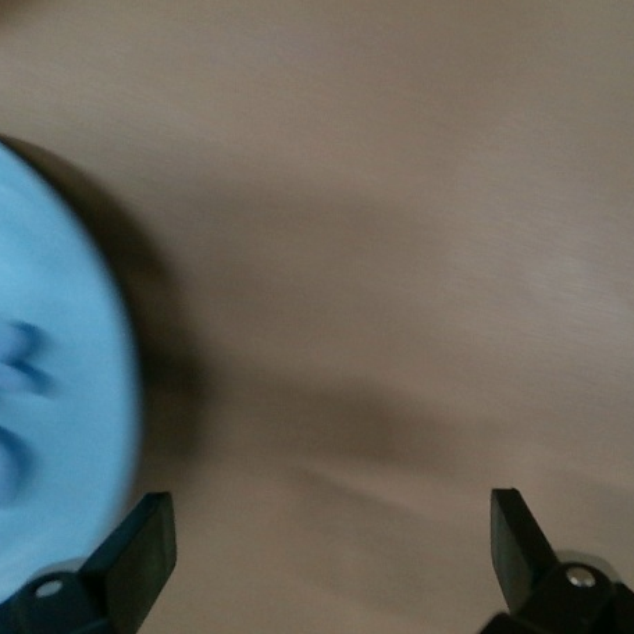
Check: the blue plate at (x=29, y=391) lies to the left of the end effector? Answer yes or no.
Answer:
Yes
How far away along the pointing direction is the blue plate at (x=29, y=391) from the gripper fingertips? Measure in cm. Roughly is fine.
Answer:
3 cm ahead.
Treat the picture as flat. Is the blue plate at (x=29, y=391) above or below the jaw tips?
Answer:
The blue plate at (x=29, y=391) appears above the jaw tips in the picture.
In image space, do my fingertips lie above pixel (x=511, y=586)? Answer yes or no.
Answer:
Yes.
